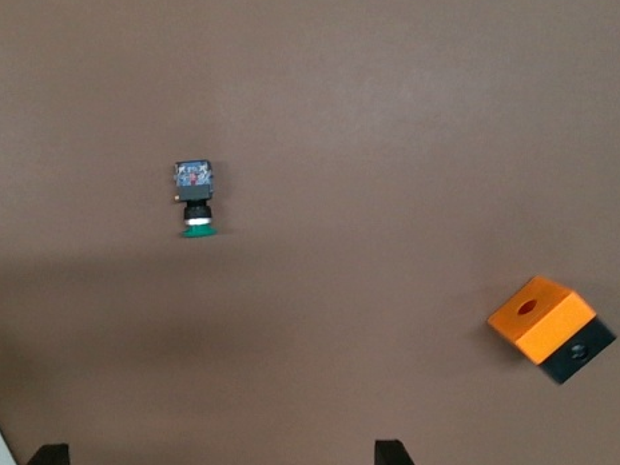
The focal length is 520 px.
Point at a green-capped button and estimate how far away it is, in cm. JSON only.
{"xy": [195, 195], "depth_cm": 53.6}
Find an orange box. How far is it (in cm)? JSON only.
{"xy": [547, 328], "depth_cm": 49.2}
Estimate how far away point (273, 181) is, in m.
0.555
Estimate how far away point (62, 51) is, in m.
0.541
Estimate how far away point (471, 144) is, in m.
0.535
